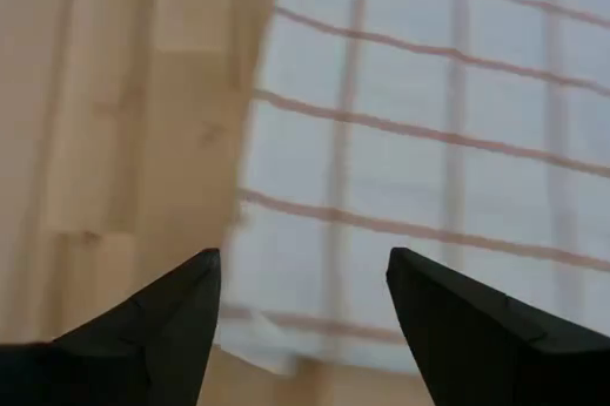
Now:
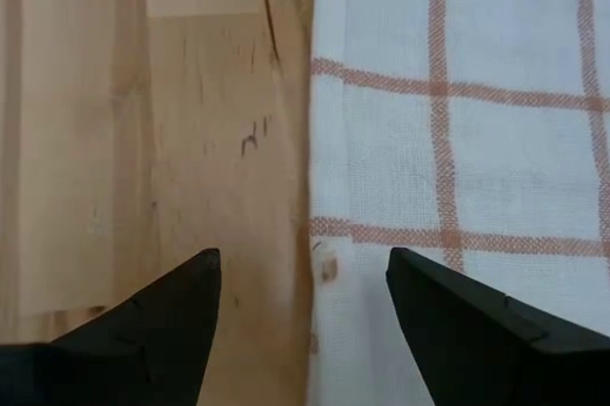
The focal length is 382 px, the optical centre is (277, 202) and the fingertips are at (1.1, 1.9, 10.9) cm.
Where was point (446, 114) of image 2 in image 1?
[346, 134]
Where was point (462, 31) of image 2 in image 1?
[367, 79]
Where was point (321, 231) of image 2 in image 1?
[244, 199]
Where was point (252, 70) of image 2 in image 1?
[216, 90]
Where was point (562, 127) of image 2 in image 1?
[425, 151]
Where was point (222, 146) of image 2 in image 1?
[190, 137]
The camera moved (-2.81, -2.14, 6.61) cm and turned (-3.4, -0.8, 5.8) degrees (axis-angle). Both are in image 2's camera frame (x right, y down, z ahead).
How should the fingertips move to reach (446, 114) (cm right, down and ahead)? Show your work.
In image 1: (346, 134)
Lens distortion: small
Corrected for the turn = (346, 134) rotated by (3.4, 0.8, -5.8) degrees = (344, 103)
Parallax in x = 344 - 446 = -102 px
Pixels from centre = 344 - 277 = 67 px
Depth = (focal length * move right - pixels from centre * move ahead) / parallax = (382 * (-2.81) - 67 * 6.61) / (-102) = (-1073.42 - 442.87) / (-102) = -1516.29 / (-102) = 14.9 cm
Right of the camera = (x - centre x) * depth / focal length = (446 - 277) * 14.9 / 382 = 6.6 cm
Down from the camera = (y - centre y) * depth / focal length = (114 - 202) * 14.9 / 382 = -3.4 cm
Offset = (right, down, depth) - fingertips = (6.6, -3.4, 14.9) - (1.1, 1.9, 10.9) = (5.5, -5.3, 4.0) cm
Would the fingertips close on that exact spot? no
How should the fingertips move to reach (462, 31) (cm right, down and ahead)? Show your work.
In image 1: (367, 79)
Lens distortion: small
Corrected for the turn = (367, 79) rotated by (3.4, 0.8, -5.8) degrees = (360, 44)
Parallax in x = 360 - 462 = -102 px
Pixels from centre = 360 - 277 = 83 px
Depth = (focal length * move right - pixels from centre * move ahead) / parallax = (382 * (-2.81) - 83 * 6.61) / (-102) = (-1073.42 - 548.63) / (-102) = -1622.05 / (-102) = 15.9 cm
Right of the camera = (x - centre x) * depth / focal length = (462 - 277) * 15.9 / 382 = 7.7 cm
Down from the camera = (y - centre y) * depth / focal length = (31 - 202) * 15.9 / 382 = -7.1 cm
Offset = (right, down, depth) - fingertips = (7.7, -7.1, 15.9) - (1.1, 1.9, 10.9) = (6.6, -9.0, 5.0) cm
Would the fingertips close on that exact spot? no
